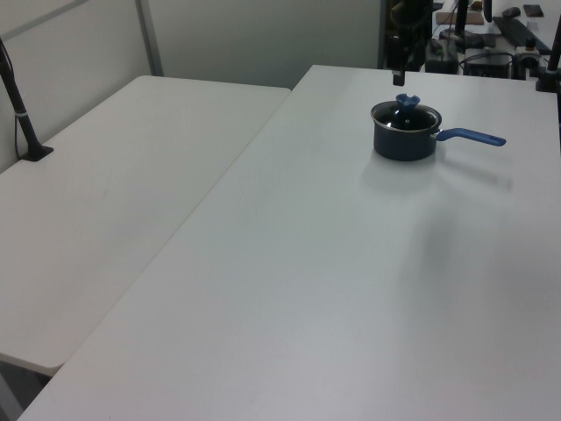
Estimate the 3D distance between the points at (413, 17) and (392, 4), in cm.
4.7
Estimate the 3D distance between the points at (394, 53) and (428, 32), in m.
0.132
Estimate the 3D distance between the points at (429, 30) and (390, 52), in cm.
13.8
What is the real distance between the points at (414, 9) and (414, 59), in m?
0.155
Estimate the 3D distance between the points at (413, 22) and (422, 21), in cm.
1.8
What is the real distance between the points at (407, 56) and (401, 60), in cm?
2.3
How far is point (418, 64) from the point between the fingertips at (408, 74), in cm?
4.4
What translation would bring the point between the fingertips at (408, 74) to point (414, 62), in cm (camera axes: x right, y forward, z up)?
1.7, 2.6, 3.2
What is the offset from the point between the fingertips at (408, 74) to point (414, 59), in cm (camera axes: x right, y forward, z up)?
1.6, 2.2, 3.8
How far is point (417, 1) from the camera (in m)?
0.933
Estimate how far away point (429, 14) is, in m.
0.962
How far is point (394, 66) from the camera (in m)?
0.987
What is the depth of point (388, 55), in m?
0.981
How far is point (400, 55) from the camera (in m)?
0.969
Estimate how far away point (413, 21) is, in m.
0.956
